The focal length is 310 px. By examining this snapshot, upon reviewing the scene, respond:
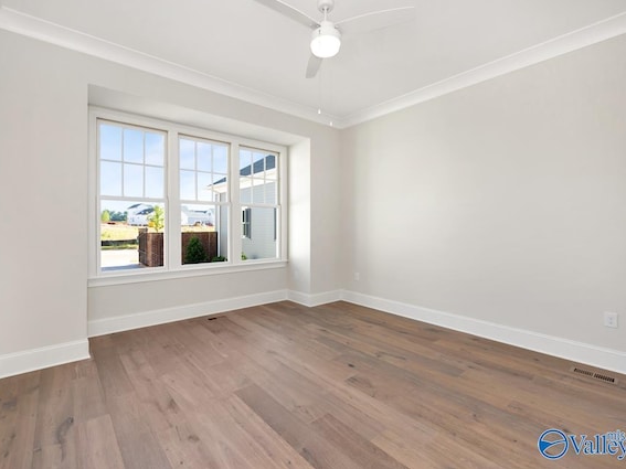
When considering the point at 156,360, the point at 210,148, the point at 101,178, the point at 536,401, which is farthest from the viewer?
the point at 210,148

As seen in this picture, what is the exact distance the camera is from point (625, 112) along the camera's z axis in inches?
103

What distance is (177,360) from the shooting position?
2660mm

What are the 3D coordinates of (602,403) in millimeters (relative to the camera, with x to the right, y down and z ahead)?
(1946, 1141, 2166)

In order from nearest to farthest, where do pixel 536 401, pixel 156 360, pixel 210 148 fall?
pixel 536 401
pixel 156 360
pixel 210 148

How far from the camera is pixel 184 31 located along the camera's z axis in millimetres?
2615

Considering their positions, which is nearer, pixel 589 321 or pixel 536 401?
pixel 536 401

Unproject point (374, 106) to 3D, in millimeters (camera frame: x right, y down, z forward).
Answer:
(851, -1791, 4326)

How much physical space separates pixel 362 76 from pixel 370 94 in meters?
0.51

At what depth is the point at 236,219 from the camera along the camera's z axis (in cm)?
442

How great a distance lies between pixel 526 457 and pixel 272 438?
4.34ft

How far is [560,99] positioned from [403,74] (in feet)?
4.80

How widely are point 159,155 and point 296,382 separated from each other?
3119 mm

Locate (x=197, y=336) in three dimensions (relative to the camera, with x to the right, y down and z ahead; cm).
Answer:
(-126, 109, 325)

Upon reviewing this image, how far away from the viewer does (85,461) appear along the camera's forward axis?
4.85 feet

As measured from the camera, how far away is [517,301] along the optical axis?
317 cm

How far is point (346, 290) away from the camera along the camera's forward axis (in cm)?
490

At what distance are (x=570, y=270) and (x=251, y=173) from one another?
3941mm

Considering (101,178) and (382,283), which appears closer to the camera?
(101,178)

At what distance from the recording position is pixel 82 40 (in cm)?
262

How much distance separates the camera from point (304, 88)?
3.76m

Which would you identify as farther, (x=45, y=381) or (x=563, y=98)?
(x=563, y=98)

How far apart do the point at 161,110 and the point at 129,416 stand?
3.01 m
